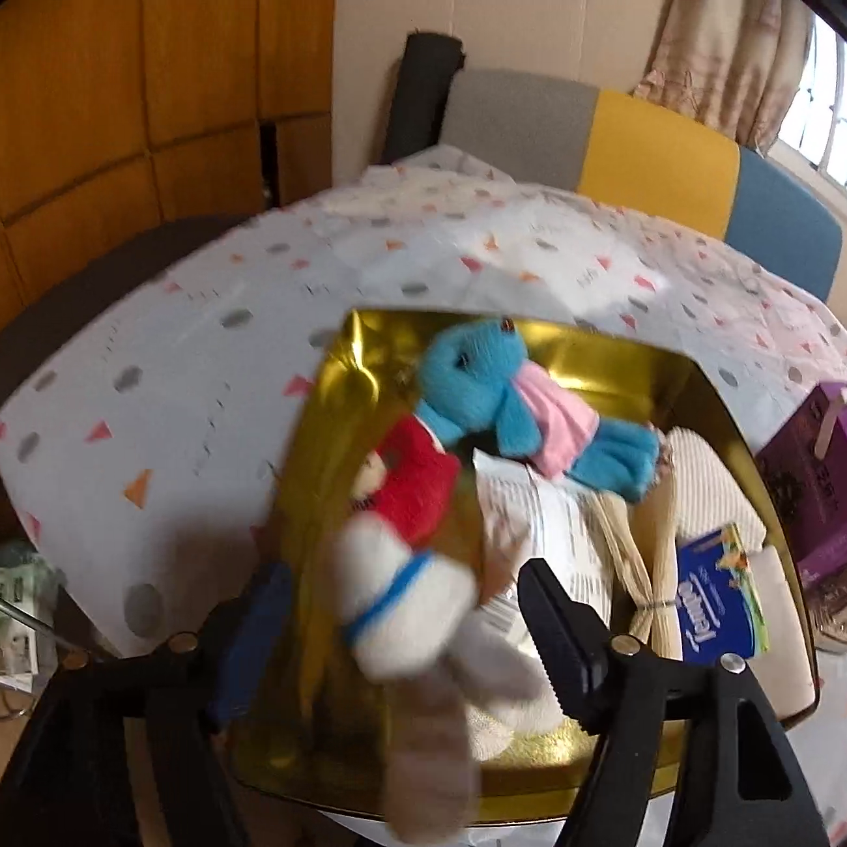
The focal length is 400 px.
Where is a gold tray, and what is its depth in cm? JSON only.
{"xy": [335, 404], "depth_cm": 25.2}
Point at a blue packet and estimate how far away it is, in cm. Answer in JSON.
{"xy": [716, 606], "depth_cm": 14.0}
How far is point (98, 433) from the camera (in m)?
0.250
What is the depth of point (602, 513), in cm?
17.4
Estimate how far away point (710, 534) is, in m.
0.159
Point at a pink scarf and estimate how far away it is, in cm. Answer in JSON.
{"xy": [558, 418], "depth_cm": 20.0}
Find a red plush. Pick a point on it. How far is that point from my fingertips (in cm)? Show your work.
Where the fingertips would meet: pixel (401, 559), depth ≈ 13.1 cm
Red plush: pixel (419, 483), depth ≈ 18.6 cm
Forward = object depth - fingertip depth = 18.6 - 13.1 = 5.5 cm
Right of the fingertips ≈ 0.8 cm
Down from the fingertips ≈ -2.2 cm
Straight-line distance = √(forward² + right² + down²) = √(5.5² + 0.8² + (-2.2)²) = 6.0 cm
